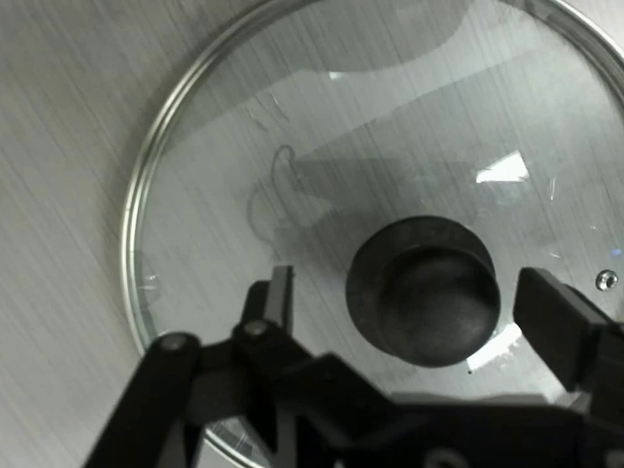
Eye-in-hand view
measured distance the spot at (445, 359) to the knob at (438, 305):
0.022 m.
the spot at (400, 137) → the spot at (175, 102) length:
0.100 m.
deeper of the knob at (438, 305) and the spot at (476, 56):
The spot at (476, 56).
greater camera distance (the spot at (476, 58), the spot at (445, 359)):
The spot at (476, 58).
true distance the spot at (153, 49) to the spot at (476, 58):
0.139 m.
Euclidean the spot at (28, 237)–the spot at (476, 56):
0.217 m.
